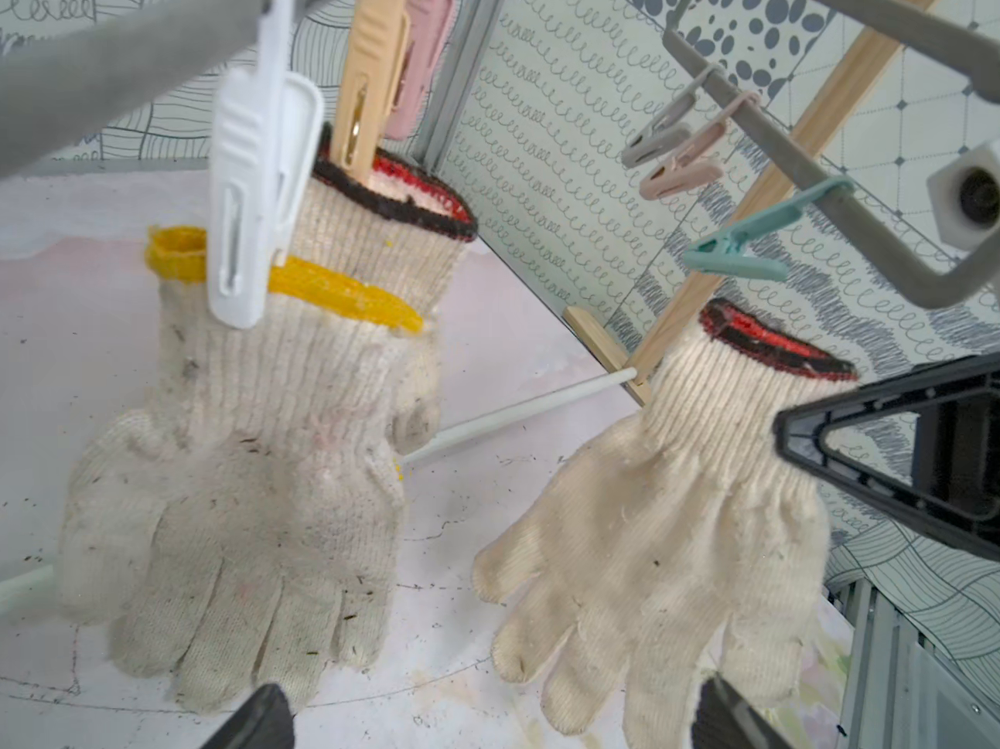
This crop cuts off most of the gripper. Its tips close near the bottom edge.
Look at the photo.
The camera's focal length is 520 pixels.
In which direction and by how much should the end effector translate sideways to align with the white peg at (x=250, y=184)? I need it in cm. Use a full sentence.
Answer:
With respect to the gripper tips, the lateral displacement of the white peg at (x=250, y=184) is 5.3 cm left.
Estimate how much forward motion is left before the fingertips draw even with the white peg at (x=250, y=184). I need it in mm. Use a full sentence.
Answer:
Along the tool axis, the white peg at (x=250, y=184) sits beyond the tool tip by 62 mm.
